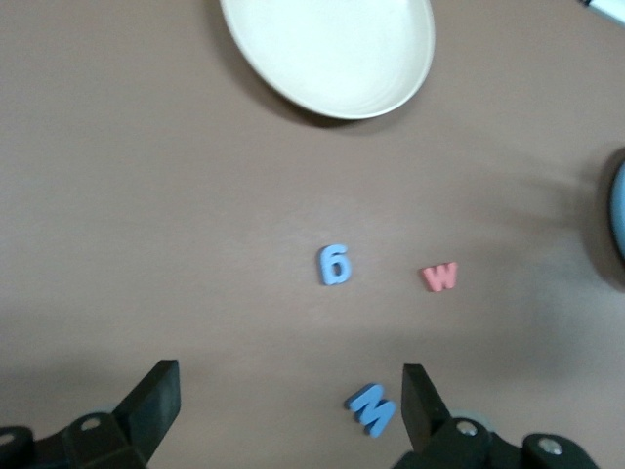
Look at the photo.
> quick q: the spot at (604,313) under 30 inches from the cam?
Yes.
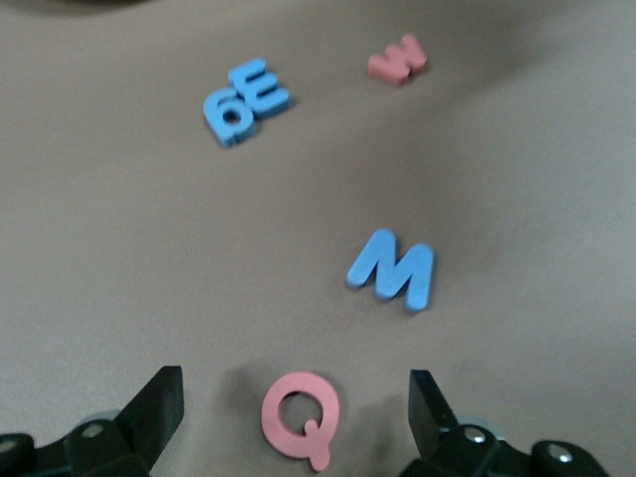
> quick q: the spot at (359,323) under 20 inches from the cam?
Yes.
